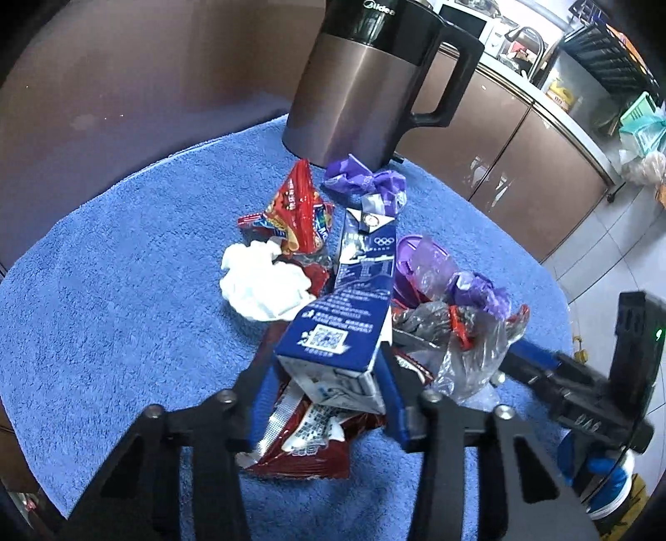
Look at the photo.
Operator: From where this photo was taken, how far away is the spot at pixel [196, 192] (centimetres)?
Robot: 21.4
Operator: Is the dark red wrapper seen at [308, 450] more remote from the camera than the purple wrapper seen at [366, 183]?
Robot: No.
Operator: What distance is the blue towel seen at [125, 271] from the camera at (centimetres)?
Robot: 15.0
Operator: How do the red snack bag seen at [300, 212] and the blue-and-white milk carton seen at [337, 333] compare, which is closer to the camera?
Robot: blue-and-white milk carton
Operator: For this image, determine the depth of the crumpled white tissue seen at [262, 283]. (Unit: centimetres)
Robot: 15.0
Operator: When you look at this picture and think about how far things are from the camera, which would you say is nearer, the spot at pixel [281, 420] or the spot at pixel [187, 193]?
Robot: spot at pixel [281, 420]
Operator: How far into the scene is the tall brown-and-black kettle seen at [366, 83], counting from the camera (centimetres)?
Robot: 21.1
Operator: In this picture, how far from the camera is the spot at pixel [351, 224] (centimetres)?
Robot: 17.5
